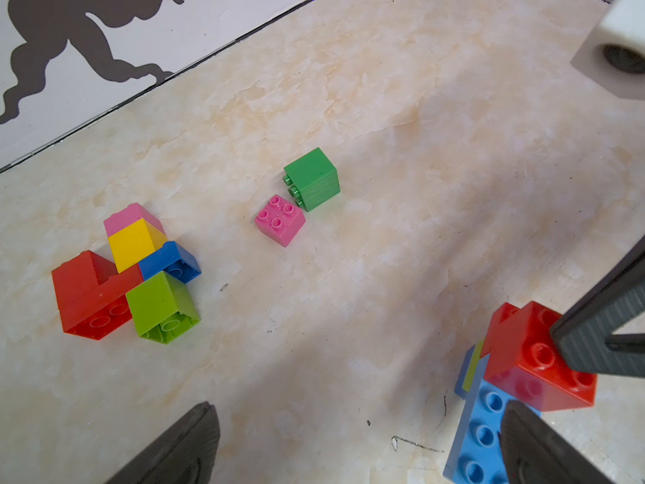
**Question:** What would you say the width of the pink brick @ <281, 219> is? I need it in meters.
**Answer:** 0.036

**Question:** Which of the green brick @ <161, 303> and the pink brick @ <281, 219> is at the front, depth-wise?
**Answer:** green brick

**Question:** Compute the depth of the red lego brick @ <90, 287> in camera coordinates. I need it in meters.
**Answer:** 0.233

